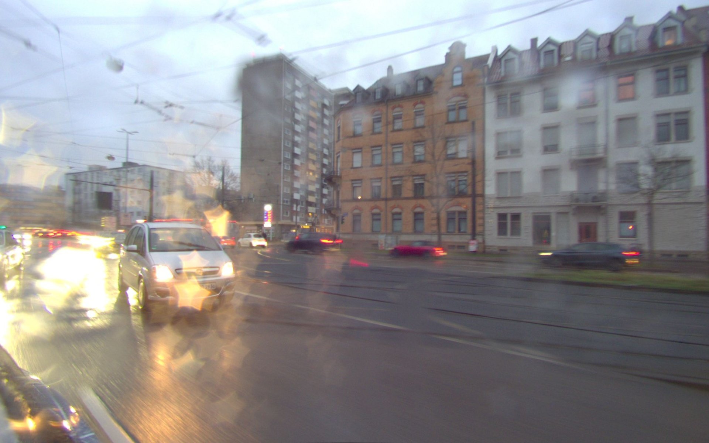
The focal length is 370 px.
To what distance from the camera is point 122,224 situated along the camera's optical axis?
47.9 m

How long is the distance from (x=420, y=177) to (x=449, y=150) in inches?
289

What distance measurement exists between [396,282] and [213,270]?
565 cm

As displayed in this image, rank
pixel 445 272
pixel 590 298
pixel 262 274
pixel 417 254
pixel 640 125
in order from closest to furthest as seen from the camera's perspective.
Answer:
pixel 590 298
pixel 262 274
pixel 445 272
pixel 417 254
pixel 640 125

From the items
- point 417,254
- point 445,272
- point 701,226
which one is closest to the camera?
point 445,272

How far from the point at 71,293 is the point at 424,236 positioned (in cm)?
3071

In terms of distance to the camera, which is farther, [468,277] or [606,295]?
[468,277]

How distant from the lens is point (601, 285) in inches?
420

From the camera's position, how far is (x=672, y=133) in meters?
27.2

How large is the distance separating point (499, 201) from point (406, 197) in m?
8.83

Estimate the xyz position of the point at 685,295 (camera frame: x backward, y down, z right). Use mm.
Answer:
(-9540, 1898, 8723)

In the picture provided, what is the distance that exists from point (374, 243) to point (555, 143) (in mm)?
18677

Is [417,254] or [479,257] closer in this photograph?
[417,254]

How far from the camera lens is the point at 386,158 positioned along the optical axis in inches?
1516

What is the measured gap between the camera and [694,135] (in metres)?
26.5

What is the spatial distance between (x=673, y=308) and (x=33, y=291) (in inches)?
567

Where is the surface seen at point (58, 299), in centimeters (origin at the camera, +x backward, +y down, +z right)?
(-774, 163, -611)

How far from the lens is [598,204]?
2836cm

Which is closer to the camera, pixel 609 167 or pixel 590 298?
pixel 590 298

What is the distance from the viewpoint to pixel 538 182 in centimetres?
3136

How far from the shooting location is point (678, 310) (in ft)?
24.8

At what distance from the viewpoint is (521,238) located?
104 ft

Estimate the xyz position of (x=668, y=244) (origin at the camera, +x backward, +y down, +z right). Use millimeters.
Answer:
(-27001, 1723, 23385)
